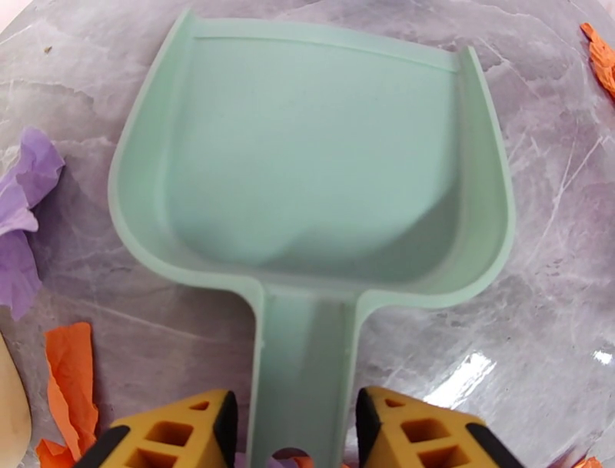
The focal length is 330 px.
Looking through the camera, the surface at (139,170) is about 4.1 inches away.
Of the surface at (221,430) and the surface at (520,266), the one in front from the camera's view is the surface at (221,430).
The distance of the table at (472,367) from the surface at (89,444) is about 6.7 inches.
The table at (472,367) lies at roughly 4.5 inches from the camera.
